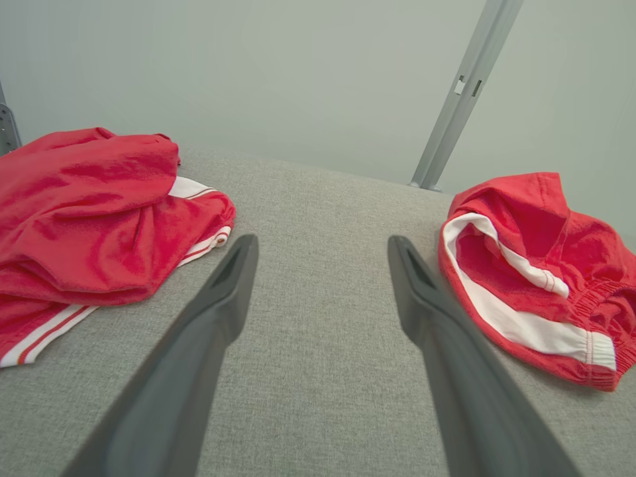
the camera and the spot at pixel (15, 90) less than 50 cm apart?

No.

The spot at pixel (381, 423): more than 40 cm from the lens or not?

No.

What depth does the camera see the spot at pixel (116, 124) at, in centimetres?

Estimated at 71.8 cm.

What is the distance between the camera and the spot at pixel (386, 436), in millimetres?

Somewhere near 190 mm.

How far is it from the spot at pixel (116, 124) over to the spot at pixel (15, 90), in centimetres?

Looks like 23.0 cm.

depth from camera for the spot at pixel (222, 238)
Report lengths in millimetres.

Roughly 259 mm.

